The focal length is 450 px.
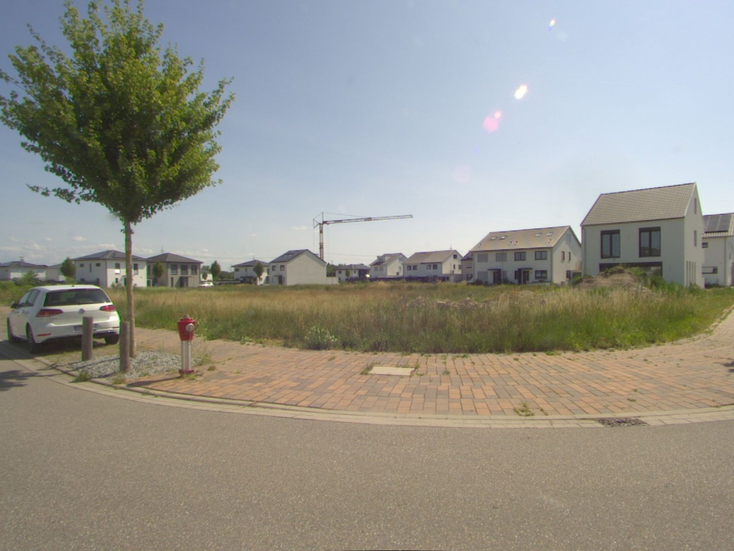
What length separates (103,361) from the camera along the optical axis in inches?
341

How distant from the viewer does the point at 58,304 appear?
10462mm

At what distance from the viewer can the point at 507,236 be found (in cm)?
7644

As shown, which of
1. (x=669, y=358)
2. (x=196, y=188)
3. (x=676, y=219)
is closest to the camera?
(x=669, y=358)

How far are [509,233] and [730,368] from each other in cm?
7313

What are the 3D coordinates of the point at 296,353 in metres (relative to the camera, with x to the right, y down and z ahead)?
(-1.45, 1.57, 9.43)

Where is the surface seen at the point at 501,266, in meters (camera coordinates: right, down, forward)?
(22.05, -1.44, 72.66)

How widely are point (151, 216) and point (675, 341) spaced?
11609 mm

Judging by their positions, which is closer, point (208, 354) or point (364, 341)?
point (208, 354)

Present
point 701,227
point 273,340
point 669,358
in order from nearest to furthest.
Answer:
point 669,358, point 273,340, point 701,227

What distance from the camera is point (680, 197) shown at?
38.0m

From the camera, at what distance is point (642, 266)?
37.1 metres

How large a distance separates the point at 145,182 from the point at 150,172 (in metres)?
0.65

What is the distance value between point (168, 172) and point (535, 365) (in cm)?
753

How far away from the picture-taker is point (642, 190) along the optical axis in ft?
138

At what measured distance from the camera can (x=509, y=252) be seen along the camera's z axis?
71651 mm

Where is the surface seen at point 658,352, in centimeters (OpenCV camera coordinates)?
(584, 149, 871)

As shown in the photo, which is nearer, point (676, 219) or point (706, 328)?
point (706, 328)

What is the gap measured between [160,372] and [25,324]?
5.34m

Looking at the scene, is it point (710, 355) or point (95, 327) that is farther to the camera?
point (95, 327)

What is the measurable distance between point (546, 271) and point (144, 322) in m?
62.5

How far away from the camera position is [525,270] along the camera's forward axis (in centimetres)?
6990

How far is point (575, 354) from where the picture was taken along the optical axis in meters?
8.59
